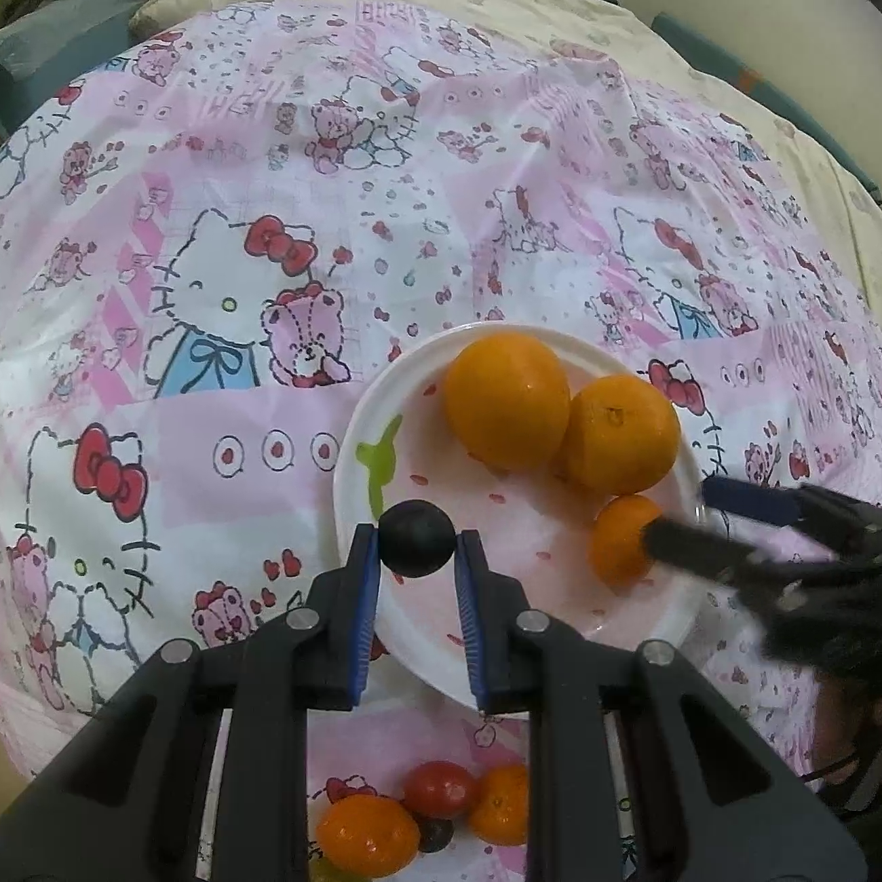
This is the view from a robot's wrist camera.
### How far is the pink strawberry-print plate at (399, 451) from me, looking through this camera? Report lengths in cm. Reply in plain English.
The camera is separated from the pink strawberry-print plate at (399, 451) by 19.3 centimetres.

### How much distance lies between the pink strawberry-print plate at (399, 451) and the small dark round fruit at (418, 540), point to point? Report lengths in cm. Reply in plain English.
A string stretched from the pink strawberry-print plate at (399, 451) to the small dark round fruit at (418, 540) would measure 8.5 centimetres.

### Let's figure out how wide the large orange at (505, 390) is. Report lengths in cm. Reply in plain English.
The width of the large orange at (505, 390) is 5.7 centimetres.

### Does the small dark round fruit at (418, 540) stretch wider than 4 centimetres?
No

